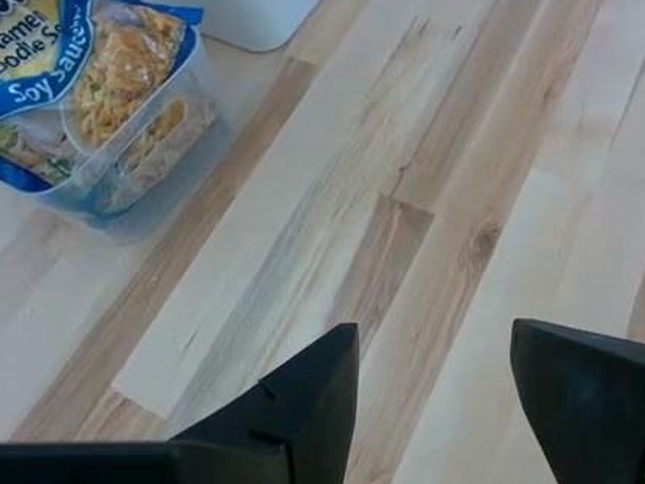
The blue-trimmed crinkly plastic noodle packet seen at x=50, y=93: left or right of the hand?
From what I can see, left.
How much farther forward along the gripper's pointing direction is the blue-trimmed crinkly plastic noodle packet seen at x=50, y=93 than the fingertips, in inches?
The blue-trimmed crinkly plastic noodle packet seen at x=50, y=93: 6.1 in.
